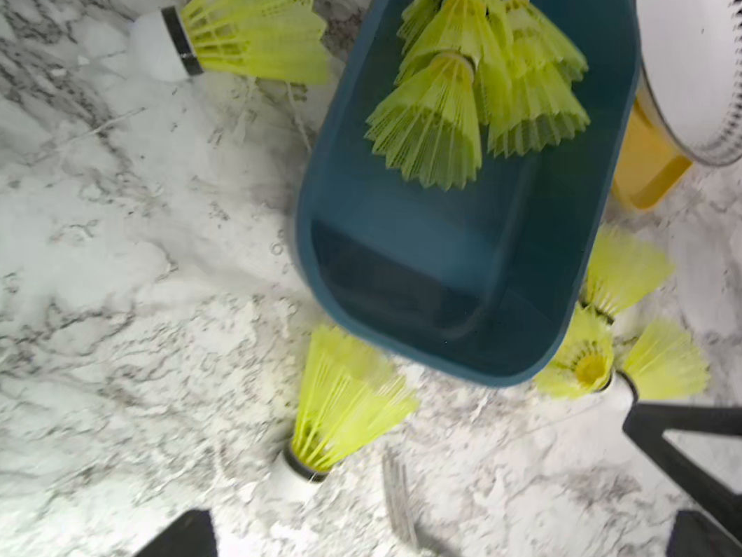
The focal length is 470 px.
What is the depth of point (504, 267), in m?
0.313
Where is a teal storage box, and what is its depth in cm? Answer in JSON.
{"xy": [449, 274], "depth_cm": 29.5}
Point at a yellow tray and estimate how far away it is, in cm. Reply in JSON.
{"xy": [649, 169], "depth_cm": 40.0}
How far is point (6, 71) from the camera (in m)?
0.185
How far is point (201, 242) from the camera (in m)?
0.224
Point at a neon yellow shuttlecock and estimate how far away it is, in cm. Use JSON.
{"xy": [663, 368], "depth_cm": 36.8}
